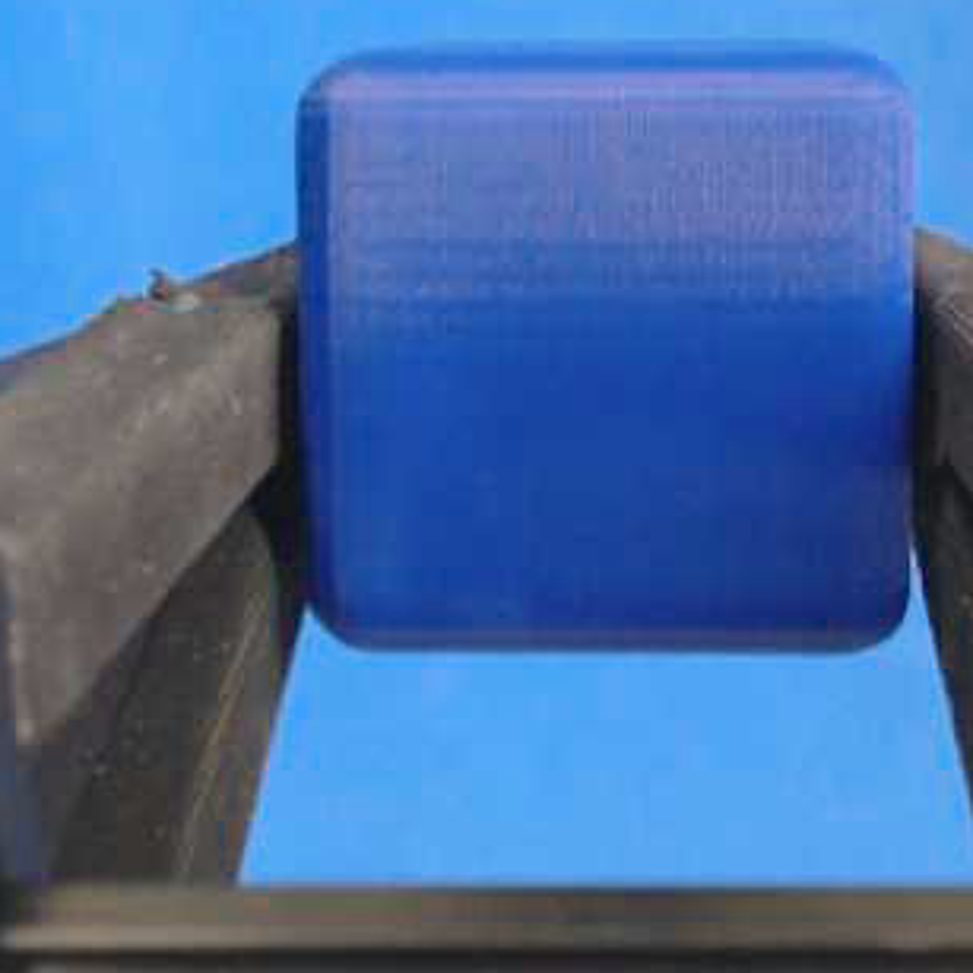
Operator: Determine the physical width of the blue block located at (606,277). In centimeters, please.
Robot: I'd estimate 4 cm.
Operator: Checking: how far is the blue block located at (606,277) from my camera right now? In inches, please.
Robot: About 5 in from the camera.
